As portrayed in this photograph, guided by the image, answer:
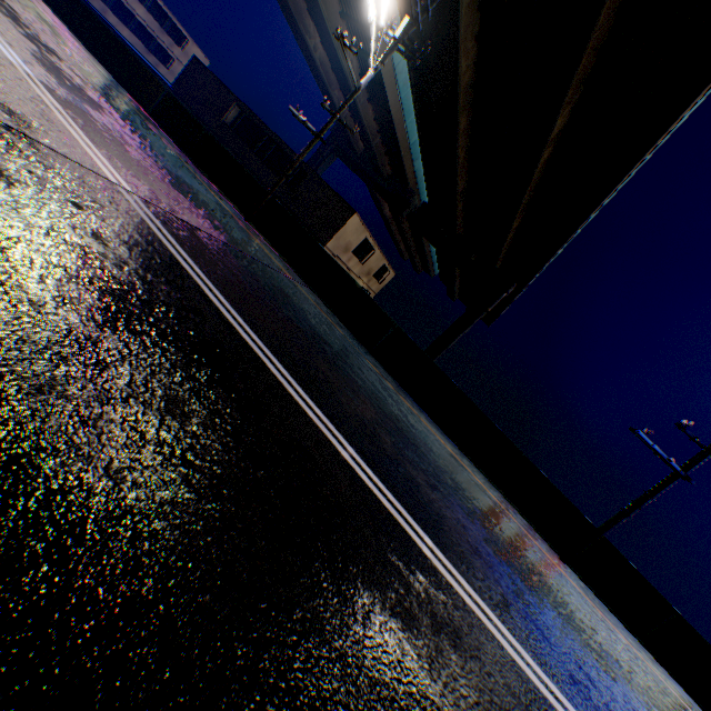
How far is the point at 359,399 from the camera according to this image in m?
6.77

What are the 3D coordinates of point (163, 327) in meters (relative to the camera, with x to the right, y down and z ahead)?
(-1.84, -0.27, 3.41)

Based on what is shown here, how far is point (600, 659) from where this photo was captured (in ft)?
19.8

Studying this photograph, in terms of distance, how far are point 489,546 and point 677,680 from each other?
30.2 ft

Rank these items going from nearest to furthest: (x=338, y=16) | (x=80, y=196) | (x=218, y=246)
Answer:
(x=80, y=196) < (x=218, y=246) < (x=338, y=16)

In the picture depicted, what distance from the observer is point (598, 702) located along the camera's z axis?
4.58 metres

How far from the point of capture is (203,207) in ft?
30.4

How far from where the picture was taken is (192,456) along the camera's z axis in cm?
245

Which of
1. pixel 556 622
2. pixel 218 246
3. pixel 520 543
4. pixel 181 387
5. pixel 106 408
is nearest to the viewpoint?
pixel 106 408

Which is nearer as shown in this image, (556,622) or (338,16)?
(556,622)

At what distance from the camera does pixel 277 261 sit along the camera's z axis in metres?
11.8

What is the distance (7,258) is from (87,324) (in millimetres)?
679

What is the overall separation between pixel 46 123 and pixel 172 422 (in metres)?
5.55

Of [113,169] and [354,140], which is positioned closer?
[113,169]

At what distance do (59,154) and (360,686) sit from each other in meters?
6.49

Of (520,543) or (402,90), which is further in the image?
(402,90)

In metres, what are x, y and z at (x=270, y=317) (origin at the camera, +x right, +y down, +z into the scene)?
(-1.52, -0.69, 6.38)

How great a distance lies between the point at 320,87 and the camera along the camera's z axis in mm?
38594

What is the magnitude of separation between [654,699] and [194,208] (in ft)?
45.4

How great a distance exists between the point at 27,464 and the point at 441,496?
18.8 feet

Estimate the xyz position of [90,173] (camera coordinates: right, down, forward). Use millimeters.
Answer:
(-3692, -2531, 4953)

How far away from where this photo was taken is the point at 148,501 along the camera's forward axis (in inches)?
76.9

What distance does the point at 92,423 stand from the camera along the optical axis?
2.05m
